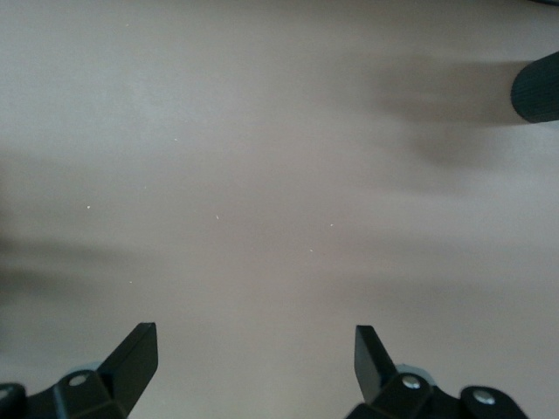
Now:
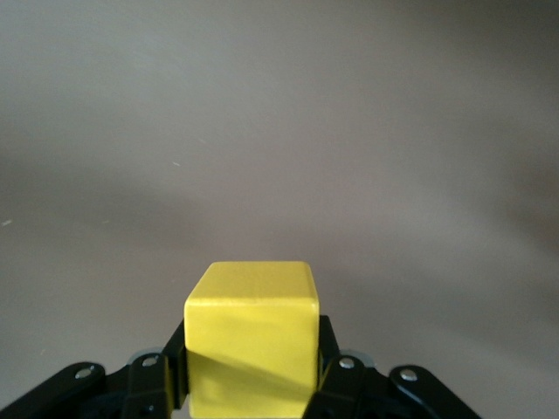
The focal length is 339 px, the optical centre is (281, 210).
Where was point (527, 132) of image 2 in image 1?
[368, 58]
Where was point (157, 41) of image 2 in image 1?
[147, 74]
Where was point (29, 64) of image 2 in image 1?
[81, 109]
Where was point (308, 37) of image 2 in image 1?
[228, 45]
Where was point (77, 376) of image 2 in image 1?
on the gripper
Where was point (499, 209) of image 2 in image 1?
[369, 107]
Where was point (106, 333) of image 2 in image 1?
[166, 256]
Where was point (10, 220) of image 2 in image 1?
[93, 204]
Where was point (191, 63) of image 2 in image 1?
[169, 80]
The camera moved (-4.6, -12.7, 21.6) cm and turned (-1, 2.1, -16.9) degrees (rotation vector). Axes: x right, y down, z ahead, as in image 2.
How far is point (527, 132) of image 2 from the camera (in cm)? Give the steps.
Match in image 1: (368, 58)
Lens distortion: small
With the camera's turn undone = (368, 58) rotated by (1, -2.1, 16.9) degrees = (397, 83)
Shift in x = 397 - 527 = -130 px
Pixels from centre = 397 - 281 = 116 px
Depth = (focal length * move right - pixels from centre * move ahead) / shift = (339 * (-4.6) - 116 * 21.6) / (-130) = (-1559.4 - 2505.6) / (-130) = -4065 / (-130) = 31.3 cm
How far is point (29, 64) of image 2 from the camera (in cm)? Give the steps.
Match in image 1: (81, 109)
Lens distortion: small
With the camera's turn undone = (81, 109) rotated by (1, -2.1, 16.9) degrees = (103, 43)
Shift in x = 103 - 29 = 74 px
Pixels from centre = 103 - 281 = -178 px
Depth = (focal length * move right - pixels from centre * move ahead) / shift = (339 * (-4.6) - (-178) * 21.6) / 74 = (-1559.4 - (-3844.8)) / 74 = 2285.4 / 74 = 30.9 cm
